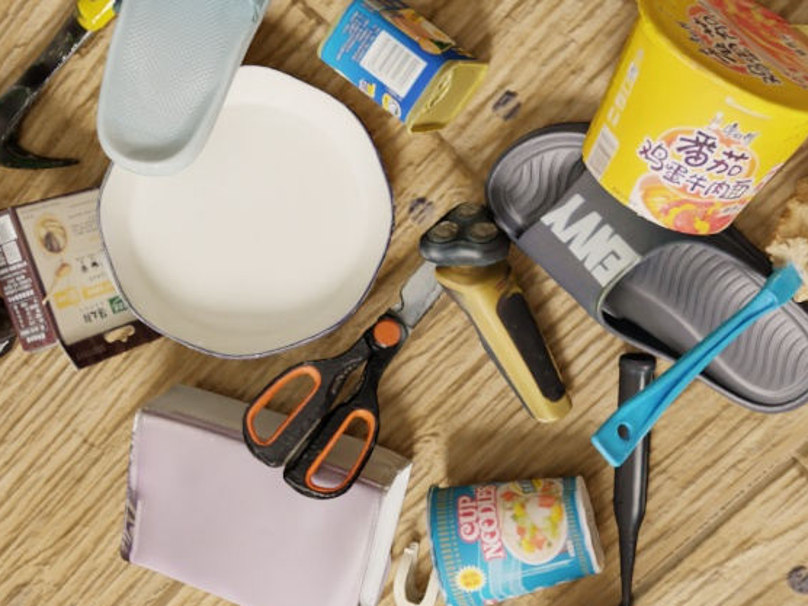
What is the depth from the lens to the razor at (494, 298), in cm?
92.3
